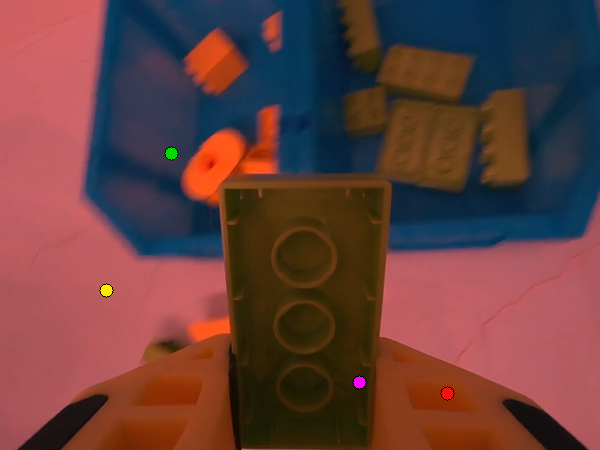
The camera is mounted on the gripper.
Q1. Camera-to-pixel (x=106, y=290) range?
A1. 14.3 in

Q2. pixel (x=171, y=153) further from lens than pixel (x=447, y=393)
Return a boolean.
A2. true

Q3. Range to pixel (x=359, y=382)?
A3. 3.1 in

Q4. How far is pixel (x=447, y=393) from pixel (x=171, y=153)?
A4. 12.2 in

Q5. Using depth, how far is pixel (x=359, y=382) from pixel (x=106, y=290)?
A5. 13.9 in

